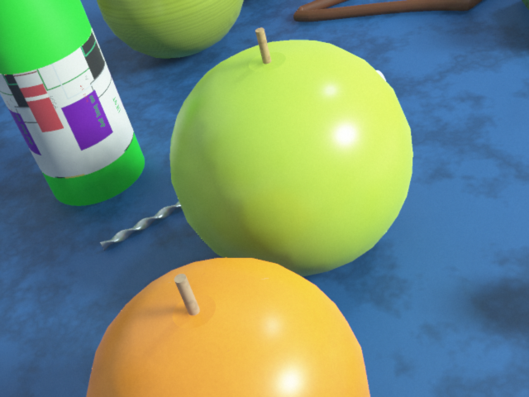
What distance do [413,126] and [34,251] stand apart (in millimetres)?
160

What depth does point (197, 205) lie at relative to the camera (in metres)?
0.203

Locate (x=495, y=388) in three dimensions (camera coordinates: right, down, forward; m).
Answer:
(0.062, 0.051, 0.186)

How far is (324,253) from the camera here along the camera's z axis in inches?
7.89

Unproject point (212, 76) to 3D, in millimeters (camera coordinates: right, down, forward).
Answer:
(-15, -37, 209)

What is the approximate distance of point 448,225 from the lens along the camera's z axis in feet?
0.775

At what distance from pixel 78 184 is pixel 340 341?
16.6cm

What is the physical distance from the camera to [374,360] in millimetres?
201

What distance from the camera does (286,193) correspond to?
188 mm

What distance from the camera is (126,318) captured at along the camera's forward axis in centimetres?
15.5

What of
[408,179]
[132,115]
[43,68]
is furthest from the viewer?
[132,115]

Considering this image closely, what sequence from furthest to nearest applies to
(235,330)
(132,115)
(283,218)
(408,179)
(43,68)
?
(132,115) > (43,68) > (408,179) > (283,218) > (235,330)

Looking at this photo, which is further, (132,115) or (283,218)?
(132,115)

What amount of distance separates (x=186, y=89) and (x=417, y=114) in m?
0.120

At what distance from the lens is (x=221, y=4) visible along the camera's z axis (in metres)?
0.342

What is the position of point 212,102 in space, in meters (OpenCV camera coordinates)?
(-0.015, -0.027, 0.199)

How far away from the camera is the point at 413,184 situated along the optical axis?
25.6 centimetres

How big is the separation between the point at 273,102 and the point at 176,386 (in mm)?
85

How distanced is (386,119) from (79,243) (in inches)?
5.35

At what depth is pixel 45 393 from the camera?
0.218 metres

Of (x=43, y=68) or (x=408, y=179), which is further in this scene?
(x=43, y=68)

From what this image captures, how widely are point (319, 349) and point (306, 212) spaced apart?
2.08 inches

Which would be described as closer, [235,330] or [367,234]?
[235,330]
